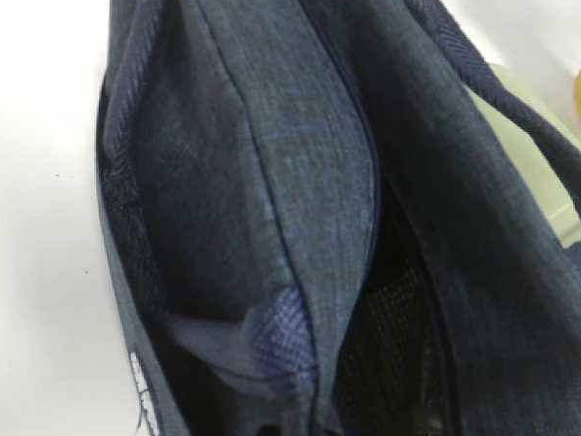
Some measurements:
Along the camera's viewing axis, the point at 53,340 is 296 millimeters out.
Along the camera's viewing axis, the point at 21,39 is 377 millimeters out.
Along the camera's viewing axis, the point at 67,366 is 291 millimeters out.
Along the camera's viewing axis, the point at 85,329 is 301 millimeters out.
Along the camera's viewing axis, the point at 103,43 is 387 millimeters out.
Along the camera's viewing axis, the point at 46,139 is 347 millimeters out.
